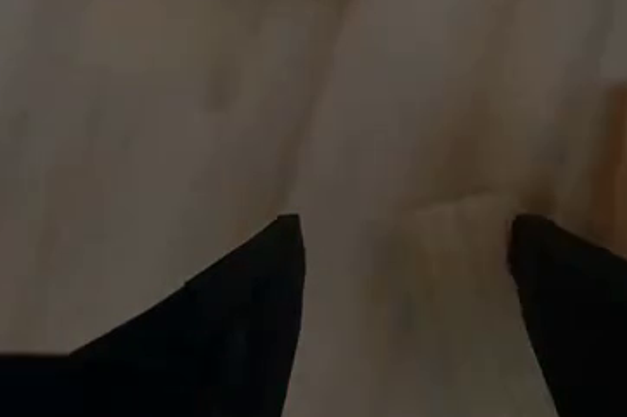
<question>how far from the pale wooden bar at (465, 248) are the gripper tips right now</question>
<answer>Around 1.9 cm, I'd say.</answer>
